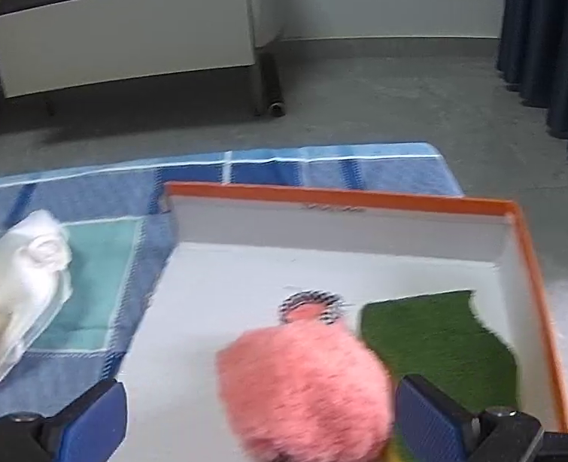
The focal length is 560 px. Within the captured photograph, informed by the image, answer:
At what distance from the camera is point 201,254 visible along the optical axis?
1.245 feet

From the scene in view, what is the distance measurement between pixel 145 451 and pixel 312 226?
17.9 centimetres

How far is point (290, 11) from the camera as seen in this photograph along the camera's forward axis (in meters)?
1.60

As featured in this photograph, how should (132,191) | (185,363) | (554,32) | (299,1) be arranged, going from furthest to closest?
(299,1) → (554,32) → (132,191) → (185,363)

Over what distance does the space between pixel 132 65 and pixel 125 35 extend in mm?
75

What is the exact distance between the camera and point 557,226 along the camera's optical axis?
1.01 meters

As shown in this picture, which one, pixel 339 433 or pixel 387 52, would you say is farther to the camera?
pixel 387 52

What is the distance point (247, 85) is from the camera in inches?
61.35

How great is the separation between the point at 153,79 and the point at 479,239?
1.46 metres

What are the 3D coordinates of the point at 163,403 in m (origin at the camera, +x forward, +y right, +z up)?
(0.282, -0.063, -0.091)

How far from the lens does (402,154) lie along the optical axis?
48.2 centimetres

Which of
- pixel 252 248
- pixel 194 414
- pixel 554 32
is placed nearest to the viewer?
pixel 194 414

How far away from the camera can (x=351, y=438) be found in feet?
0.72

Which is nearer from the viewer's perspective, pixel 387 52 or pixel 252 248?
pixel 252 248

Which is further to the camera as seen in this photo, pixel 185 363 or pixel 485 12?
pixel 485 12

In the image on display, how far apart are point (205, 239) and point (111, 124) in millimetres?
1155

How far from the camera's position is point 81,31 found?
44.35 inches

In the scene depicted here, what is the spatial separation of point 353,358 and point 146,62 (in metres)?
1.11

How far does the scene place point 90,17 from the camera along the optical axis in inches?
43.64

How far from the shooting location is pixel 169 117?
1.44 metres

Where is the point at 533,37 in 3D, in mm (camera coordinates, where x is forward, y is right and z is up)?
(1309, 657, 509)

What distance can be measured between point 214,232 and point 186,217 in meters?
0.02

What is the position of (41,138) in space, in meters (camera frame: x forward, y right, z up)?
(1.411, -0.654, 0.255)
